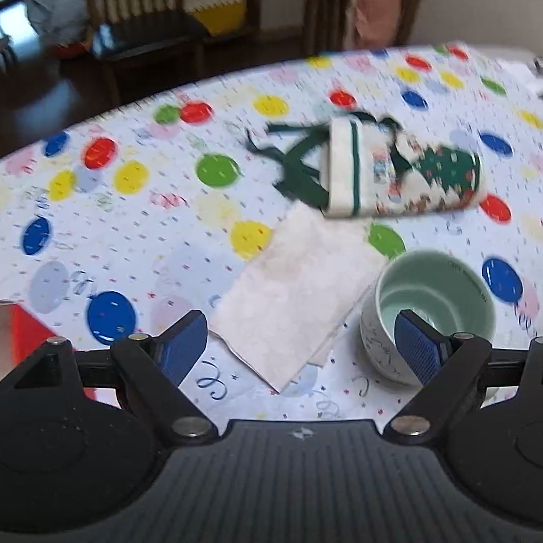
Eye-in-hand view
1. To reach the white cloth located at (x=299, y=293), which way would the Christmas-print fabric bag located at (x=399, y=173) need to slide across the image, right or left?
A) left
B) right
A
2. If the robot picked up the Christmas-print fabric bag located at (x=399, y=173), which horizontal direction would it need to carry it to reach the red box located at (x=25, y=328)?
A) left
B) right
A
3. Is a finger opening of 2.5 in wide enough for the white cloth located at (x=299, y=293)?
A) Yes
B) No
B
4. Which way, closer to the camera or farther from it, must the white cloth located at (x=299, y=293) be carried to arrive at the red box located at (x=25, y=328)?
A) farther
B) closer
B
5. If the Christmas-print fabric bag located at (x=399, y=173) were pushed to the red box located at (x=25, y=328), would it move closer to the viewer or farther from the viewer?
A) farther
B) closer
B
